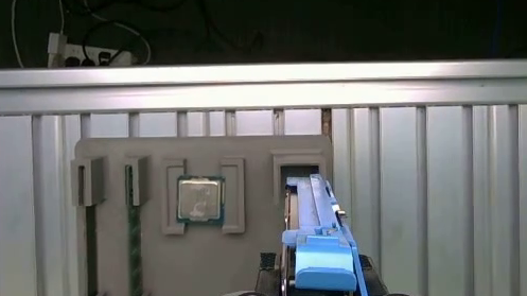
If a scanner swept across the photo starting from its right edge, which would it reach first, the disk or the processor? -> The disk.
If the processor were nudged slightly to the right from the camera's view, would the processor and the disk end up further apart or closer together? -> Closer together.
